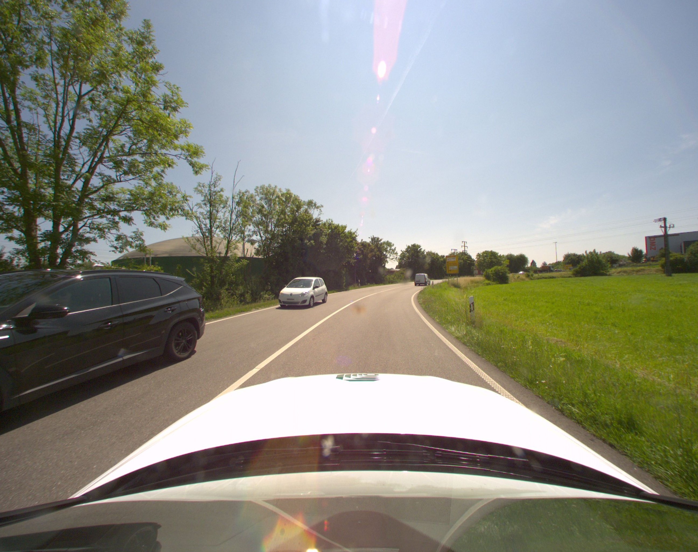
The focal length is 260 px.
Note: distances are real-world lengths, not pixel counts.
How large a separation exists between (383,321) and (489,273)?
59913 millimetres

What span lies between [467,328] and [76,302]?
7.34m

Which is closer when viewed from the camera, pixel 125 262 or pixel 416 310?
pixel 125 262

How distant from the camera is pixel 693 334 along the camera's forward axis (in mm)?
8927

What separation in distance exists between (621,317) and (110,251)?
21560 millimetres

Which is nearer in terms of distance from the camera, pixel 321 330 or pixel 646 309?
pixel 321 330

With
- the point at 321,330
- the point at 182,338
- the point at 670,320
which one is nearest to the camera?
the point at 182,338

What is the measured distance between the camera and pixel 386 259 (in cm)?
5002

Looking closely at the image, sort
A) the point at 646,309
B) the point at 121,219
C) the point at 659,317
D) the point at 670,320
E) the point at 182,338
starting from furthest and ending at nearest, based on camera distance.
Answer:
the point at 646,309, the point at 659,317, the point at 670,320, the point at 121,219, the point at 182,338

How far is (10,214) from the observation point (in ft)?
21.3

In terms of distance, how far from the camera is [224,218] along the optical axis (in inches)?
553

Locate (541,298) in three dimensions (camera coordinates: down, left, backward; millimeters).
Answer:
(2073, -16214, -22600)

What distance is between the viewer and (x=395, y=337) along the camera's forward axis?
663 cm

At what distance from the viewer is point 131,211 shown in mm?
9171

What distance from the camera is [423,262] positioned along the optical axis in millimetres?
65861

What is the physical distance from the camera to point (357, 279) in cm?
3796

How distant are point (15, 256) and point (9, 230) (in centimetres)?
63

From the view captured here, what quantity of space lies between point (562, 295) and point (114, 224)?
33.0 m

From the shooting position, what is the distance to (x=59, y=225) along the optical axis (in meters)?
7.58

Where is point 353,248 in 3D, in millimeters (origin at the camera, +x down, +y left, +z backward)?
(-3108, -14, -31830)

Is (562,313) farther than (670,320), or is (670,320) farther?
(562,313)

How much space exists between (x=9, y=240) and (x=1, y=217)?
104 centimetres

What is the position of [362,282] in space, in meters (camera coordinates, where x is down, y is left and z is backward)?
(1.15, -1.29, -38.48)
